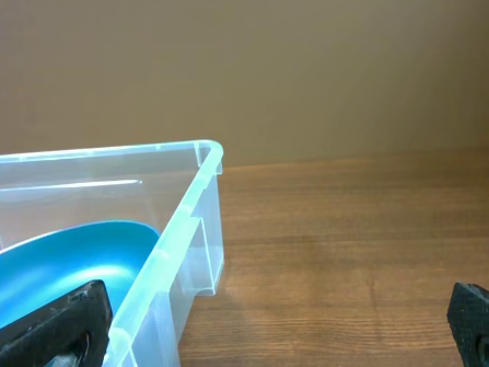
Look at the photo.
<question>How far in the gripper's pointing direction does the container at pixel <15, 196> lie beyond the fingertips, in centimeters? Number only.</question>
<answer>28.1</answer>
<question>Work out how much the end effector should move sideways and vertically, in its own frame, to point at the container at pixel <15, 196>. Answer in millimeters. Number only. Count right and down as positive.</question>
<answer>[-317, 126]</answer>
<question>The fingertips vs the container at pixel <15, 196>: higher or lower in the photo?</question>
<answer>lower</answer>
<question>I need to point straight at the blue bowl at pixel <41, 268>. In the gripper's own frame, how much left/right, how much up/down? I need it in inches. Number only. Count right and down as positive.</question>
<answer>[-9.4, 6.2]</answer>
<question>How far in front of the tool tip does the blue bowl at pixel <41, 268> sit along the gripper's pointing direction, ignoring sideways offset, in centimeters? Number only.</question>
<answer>19.4</answer>
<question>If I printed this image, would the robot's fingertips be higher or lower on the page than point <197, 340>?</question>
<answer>higher</answer>
